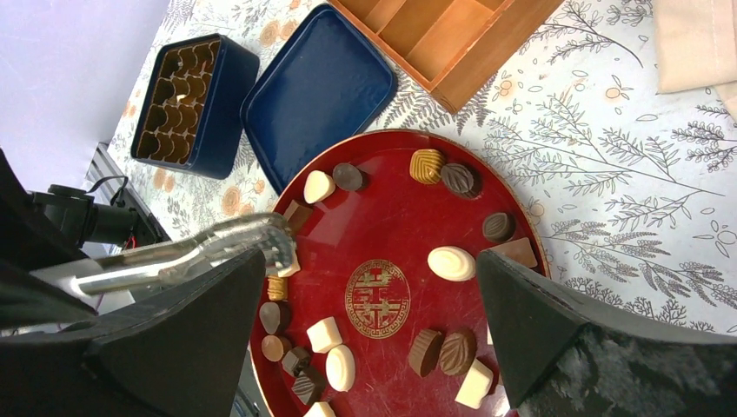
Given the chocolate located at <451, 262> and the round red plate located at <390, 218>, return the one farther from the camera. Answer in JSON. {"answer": "round red plate"}
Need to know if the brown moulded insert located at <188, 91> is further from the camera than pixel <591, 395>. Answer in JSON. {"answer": true}
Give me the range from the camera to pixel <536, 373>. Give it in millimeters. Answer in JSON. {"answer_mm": 97}
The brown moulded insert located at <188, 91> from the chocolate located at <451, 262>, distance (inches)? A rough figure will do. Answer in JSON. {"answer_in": 18}
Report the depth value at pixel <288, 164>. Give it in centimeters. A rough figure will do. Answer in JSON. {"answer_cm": 44}
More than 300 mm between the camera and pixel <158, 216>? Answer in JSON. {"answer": true}
